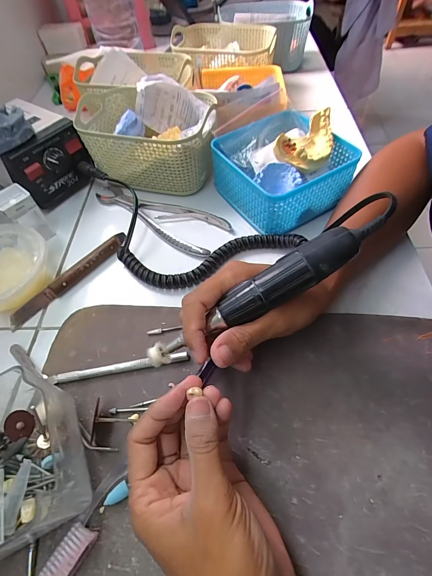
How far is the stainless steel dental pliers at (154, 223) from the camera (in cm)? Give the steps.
Opposite edges: (96, 192), (232, 232)
Real size across the view ≈ 17.7 cm
Size in pixels = sqrt((232 - 96)^2 + (232 - 192)^2) = 142 px
Focal length ≈ 300 px
Distance = focal length * real size / size in pixels = 300 * 17.7 / 142 = 37.4 cm
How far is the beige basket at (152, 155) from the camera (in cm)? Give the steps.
Opposite edges: (77, 132), (212, 133)
Real size across the view ≈ 18.4 cm
Size in pixels = sqrt((212 - 77)^2 + (133 - 132)^2) = 135 px
Distance = focal length * real size / size in pixels = 300 * 18.4 / 135 = 40.9 cm
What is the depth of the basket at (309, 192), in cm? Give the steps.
Opposite edges: (211, 157), (361, 157)
Real size across the view ≈ 18.5 cm
Size in pixels = 361 - 211 = 150 px
Distance = focal length * real size / size in pixels = 300 * 18.5 / 150 = 37.0 cm
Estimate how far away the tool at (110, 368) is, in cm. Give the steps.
Opposite edges: (49, 381), (189, 355)
Real size across the view ≈ 12.7 cm
Size in pixels = sqrt((189 - 49)^2 + (381 - 355)^2) = 142 px
Distance = focal length * real size / size in pixels = 300 * 12.7 / 142 = 26.8 cm
